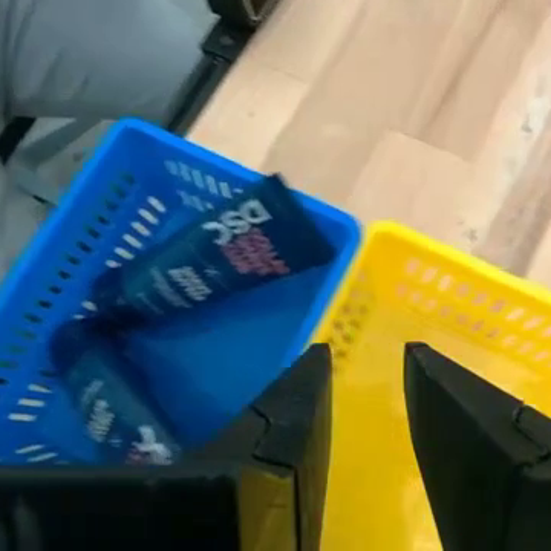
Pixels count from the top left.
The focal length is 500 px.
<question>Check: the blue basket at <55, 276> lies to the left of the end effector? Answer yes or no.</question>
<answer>yes</answer>
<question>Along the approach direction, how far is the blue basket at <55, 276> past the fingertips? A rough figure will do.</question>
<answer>4 in</answer>
